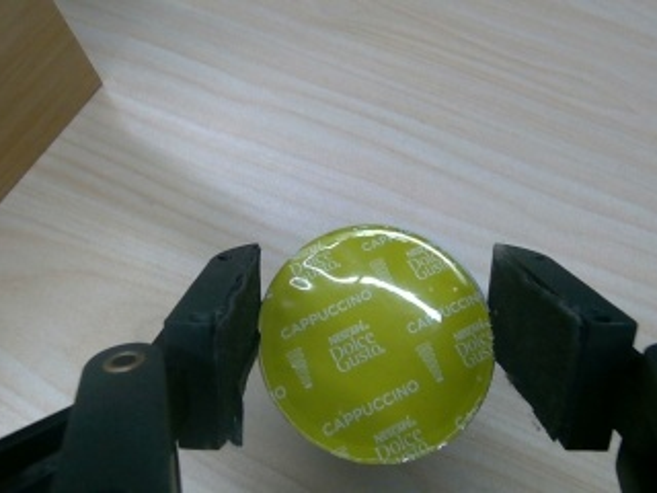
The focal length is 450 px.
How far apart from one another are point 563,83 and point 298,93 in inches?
4.69

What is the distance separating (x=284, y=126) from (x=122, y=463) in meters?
0.154

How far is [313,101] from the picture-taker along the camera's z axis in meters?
0.189

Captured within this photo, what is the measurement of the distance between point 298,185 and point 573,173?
111mm

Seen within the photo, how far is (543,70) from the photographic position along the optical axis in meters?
0.201

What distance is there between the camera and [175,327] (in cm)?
6.8

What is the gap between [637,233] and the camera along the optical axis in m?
0.168

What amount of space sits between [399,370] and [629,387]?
36 mm

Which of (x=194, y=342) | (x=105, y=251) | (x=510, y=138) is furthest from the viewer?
(x=510, y=138)

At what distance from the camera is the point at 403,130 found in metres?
0.185

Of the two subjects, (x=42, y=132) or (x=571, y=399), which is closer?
(x=571, y=399)

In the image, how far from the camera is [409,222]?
0.167 m

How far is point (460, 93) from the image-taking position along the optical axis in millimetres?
193

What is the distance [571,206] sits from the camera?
17.2 centimetres

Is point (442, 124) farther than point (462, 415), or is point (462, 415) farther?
point (442, 124)

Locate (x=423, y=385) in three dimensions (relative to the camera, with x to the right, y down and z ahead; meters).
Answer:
(0.018, 0.026, 0.082)

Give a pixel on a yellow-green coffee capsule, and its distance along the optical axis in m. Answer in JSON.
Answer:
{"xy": [376, 346], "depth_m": 0.084}

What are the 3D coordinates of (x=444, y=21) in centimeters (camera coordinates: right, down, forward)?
(5.6, -10.8, 21.2)
